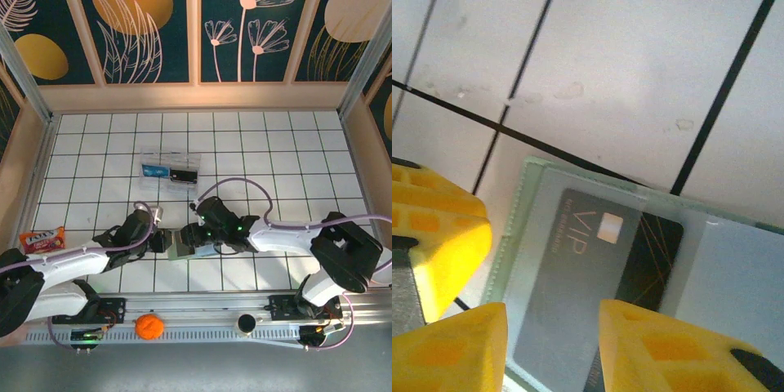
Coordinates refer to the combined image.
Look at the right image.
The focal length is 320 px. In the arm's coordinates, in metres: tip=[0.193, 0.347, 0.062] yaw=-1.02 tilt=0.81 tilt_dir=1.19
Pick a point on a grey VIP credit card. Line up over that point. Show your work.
Grey VIP credit card: pixel (569, 286)
Going straight down, the gripper lands at: (607, 298)
Gap right in the picture ≈ -0.017 m
Gap up in the picture ≈ 0.005 m
Picture right, in the arm's axes = (cos(yaw), sin(yaw)) = (cos(-1.02), sin(-1.02)) = (0.523, -0.852)
Picture up, in the arm's axes = (-sin(yaw), cos(yaw)) = (0.852, 0.523)
Move = gap right × picture right + gap up × picture up = -0.017 × (0.523, -0.852) + 0.005 × (0.852, 0.523) = (-0.005, 0.017) m
Goal = tip + move = (0.193, 0.347) + (-0.005, 0.017) = (0.188, 0.364) m
Length of the move = √((-0.005)² + 0.017²) = 0.018 m
Lined up to begin with (within 0.02 m)? 0.018 < 0.02, so yes
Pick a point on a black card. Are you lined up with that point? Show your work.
Black card: pixel (655, 254)
Going straight down, the gripper lands at: (607, 298)
Gap right in the picture ≈ 0.020 m
Gap up in the picture ≈ 0.017 m
Picture right, in the arm's axes = (cos(yaw), sin(yaw)) = (cos(-1.02), sin(-1.02)) = (0.523, -0.852)
Picture up, in the arm's axes = (-sin(yaw), cos(yaw)) = (0.852, 0.523)
Move = gap right × picture right + gap up × picture up = 0.020 × (0.523, -0.852) + 0.017 × (0.852, 0.523) = (0.025, -0.008) m
Goal = tip + move = (0.193, 0.347) + (0.025, -0.008) = (0.218, 0.339) m
Length of the move = √(0.025² + (-0.008)²) = 0.026 m
Lined up (within 0.02 m)? 0.026 ≥ 0.02, so no
